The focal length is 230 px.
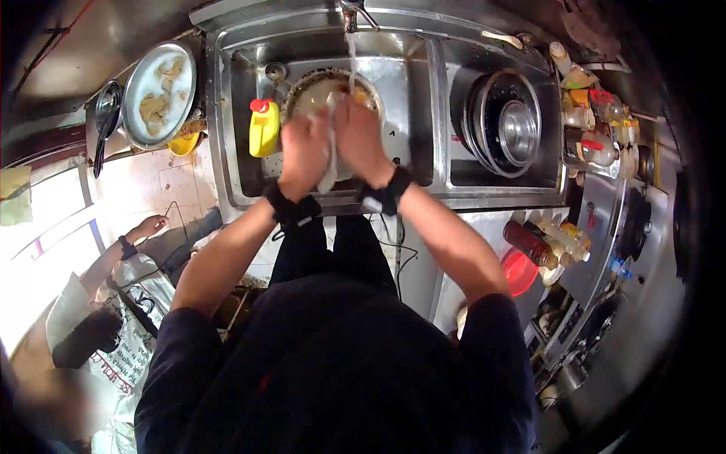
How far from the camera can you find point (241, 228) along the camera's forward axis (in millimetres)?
299

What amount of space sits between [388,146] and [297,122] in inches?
19.08

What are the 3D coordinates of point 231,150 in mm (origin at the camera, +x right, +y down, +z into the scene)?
(-268, -187, 519)

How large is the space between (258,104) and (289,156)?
0.850ft

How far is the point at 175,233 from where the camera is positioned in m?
0.768

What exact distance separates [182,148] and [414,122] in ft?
3.681

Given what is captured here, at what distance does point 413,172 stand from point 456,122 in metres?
0.246

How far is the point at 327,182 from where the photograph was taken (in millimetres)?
320

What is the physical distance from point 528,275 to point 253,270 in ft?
5.116

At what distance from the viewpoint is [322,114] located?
28.5cm

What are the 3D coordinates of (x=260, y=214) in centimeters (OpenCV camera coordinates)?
(-10.4, -1.4, 29.9)

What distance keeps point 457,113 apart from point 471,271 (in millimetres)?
600

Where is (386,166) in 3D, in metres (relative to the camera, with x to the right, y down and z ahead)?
(0.063, -0.076, 0.293)

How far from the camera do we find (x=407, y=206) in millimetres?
297

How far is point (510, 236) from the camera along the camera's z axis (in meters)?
0.580

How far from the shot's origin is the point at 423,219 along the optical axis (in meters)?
0.297

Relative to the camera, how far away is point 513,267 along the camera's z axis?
2.083ft

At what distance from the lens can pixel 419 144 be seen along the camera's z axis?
0.665 m
